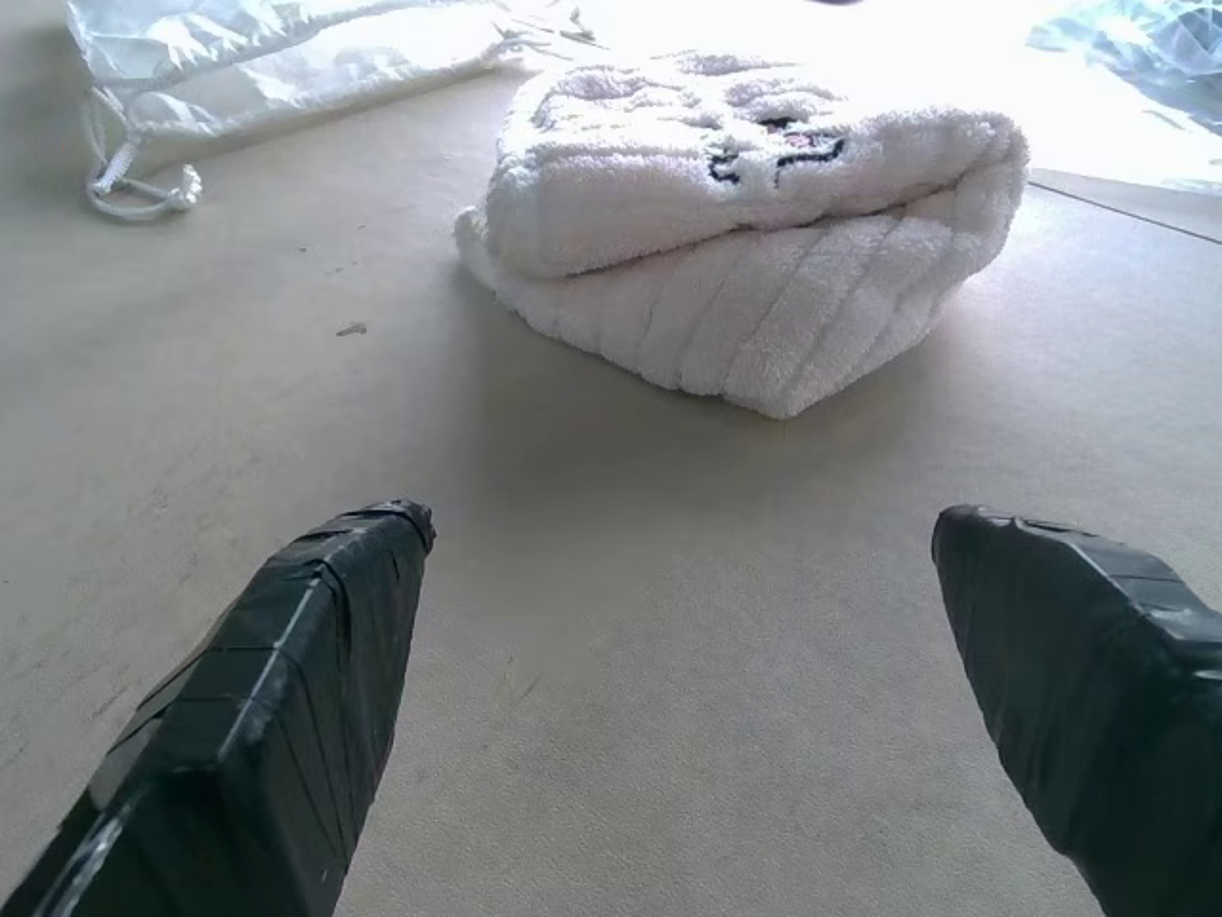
grip width for the towel	12cm
the towel z distance from camera	18cm
